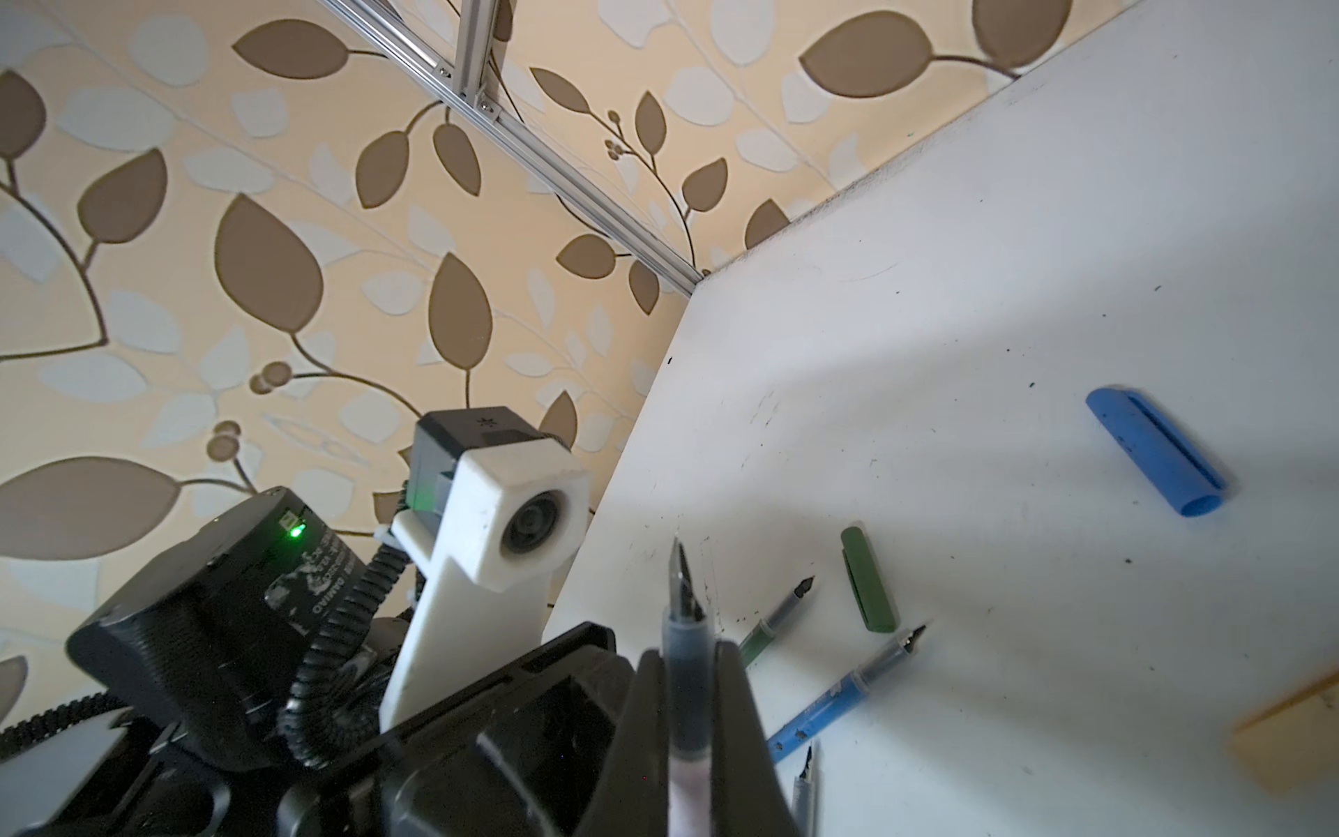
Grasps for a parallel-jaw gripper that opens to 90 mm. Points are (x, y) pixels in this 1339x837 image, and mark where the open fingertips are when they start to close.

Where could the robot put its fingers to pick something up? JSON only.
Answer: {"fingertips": [[1075, 480], [1248, 407]]}

